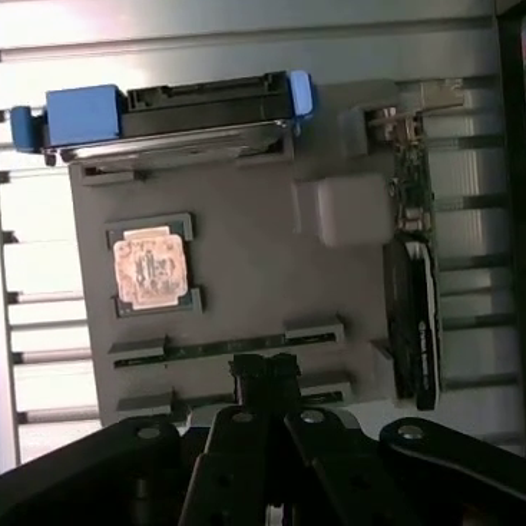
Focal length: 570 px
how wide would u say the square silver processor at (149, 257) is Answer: 44 millimeters
